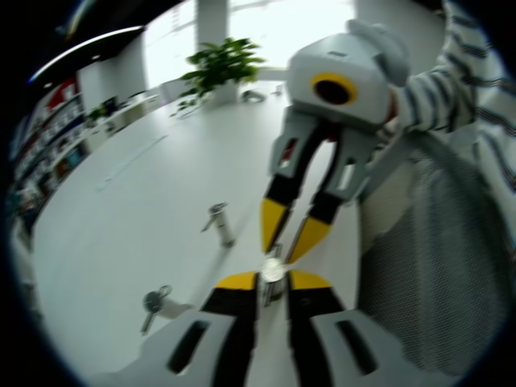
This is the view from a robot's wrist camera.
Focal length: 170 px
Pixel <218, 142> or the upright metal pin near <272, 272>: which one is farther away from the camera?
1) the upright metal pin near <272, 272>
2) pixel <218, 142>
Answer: 2
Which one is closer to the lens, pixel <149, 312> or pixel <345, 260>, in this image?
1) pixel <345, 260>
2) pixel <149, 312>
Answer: 2
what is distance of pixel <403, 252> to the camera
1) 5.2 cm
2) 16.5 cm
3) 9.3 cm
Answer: 2
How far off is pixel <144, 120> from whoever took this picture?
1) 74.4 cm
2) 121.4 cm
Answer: 1
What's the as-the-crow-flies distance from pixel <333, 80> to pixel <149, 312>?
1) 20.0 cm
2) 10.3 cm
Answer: 1
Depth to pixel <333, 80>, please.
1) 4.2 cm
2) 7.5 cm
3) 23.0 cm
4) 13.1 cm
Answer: 2
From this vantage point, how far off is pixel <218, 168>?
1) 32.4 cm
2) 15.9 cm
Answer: 1
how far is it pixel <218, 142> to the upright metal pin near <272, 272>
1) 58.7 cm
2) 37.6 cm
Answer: 2
